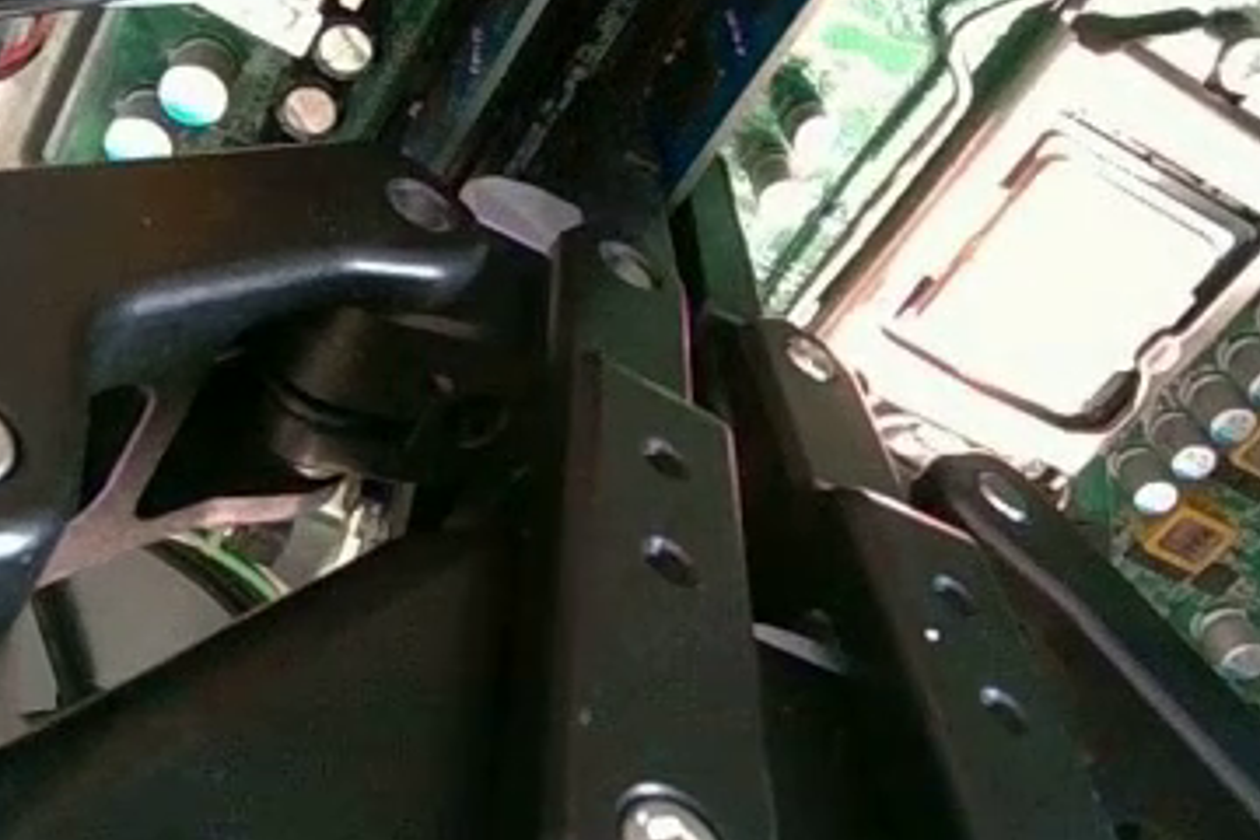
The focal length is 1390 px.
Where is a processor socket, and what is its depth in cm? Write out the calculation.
Pixel: (1111, 208)
Opposite edges: (921, 416), (1215, 96)
Apparent size = √((1215 − 921)² + (416 − 96)²) = 435 px
Real size ≈ 5.4 cm
Distance from the camera = focal length × real size / apparent size = 1390 × 5.4 / 435 = 17.3 cm
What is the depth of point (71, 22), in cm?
17.0
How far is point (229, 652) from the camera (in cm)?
7.5
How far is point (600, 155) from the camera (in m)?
0.147
